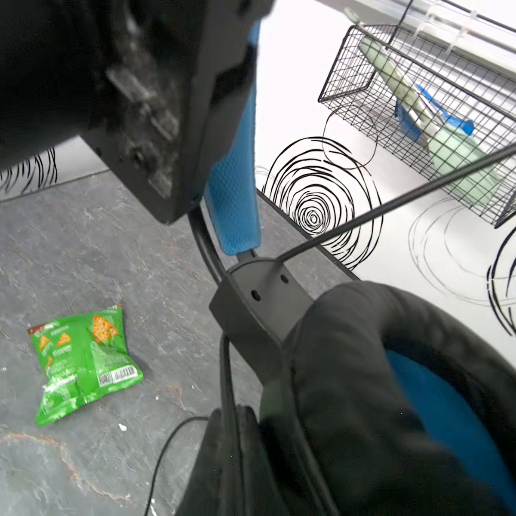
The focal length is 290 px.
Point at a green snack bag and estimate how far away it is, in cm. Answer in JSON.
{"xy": [85, 362], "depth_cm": 37.9}
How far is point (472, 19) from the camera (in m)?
0.369
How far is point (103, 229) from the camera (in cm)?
57.8
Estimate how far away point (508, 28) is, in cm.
35.3
